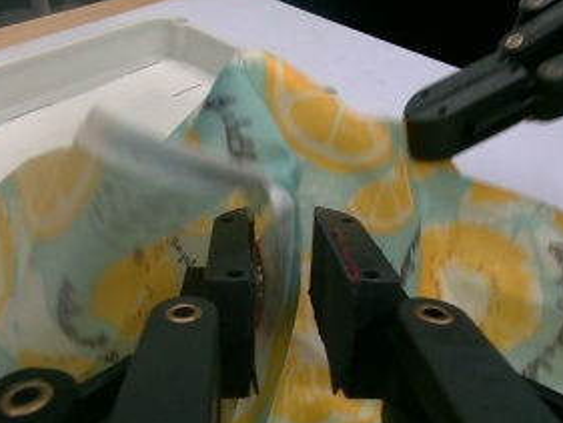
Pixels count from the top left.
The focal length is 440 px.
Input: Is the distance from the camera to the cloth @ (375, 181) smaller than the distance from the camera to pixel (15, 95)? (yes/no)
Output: yes
